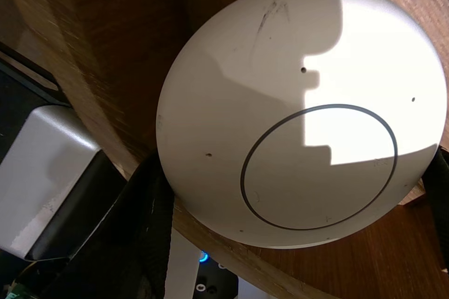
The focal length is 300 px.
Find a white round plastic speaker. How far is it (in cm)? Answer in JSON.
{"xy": [301, 110], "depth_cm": 7.4}
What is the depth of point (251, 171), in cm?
8.2
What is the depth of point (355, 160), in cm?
8.3
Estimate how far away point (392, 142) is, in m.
0.083
